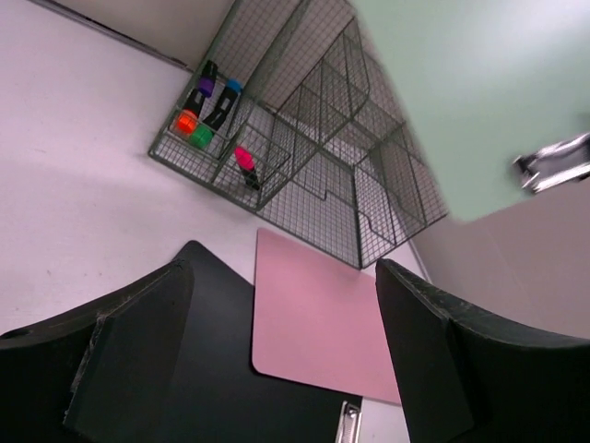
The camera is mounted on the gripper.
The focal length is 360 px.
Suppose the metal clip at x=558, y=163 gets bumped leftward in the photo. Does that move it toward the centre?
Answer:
Yes.
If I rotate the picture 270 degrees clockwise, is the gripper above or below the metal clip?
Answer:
Below.
